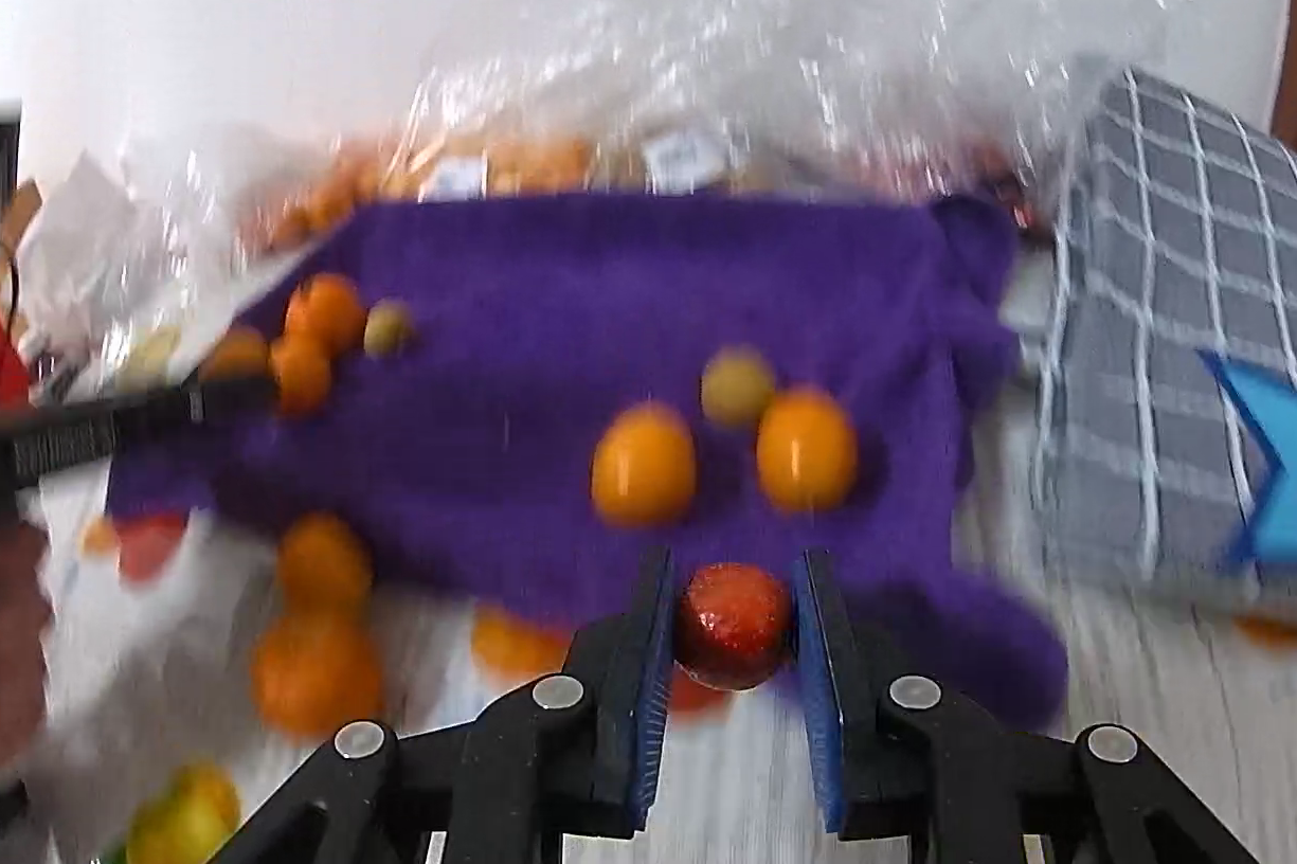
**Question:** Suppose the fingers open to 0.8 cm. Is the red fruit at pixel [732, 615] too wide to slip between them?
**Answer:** Yes.

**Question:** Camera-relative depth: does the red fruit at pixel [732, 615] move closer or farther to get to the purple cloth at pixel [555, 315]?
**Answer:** farther

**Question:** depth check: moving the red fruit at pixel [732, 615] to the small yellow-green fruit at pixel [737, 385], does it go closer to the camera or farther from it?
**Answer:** farther

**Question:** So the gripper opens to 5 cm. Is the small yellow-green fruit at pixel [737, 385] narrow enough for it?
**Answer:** Yes.

